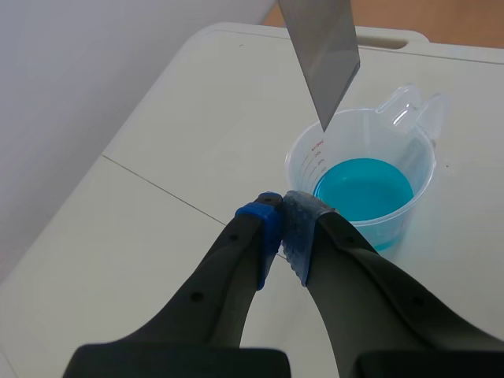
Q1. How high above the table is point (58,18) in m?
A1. 0.101

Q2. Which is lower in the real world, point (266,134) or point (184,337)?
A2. point (266,134)

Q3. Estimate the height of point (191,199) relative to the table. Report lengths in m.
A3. 0.000

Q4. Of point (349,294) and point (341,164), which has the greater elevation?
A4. point (349,294)

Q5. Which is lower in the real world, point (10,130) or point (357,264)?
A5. point (10,130)

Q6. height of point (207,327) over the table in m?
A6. 0.208

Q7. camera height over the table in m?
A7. 0.267

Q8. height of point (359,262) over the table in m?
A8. 0.184

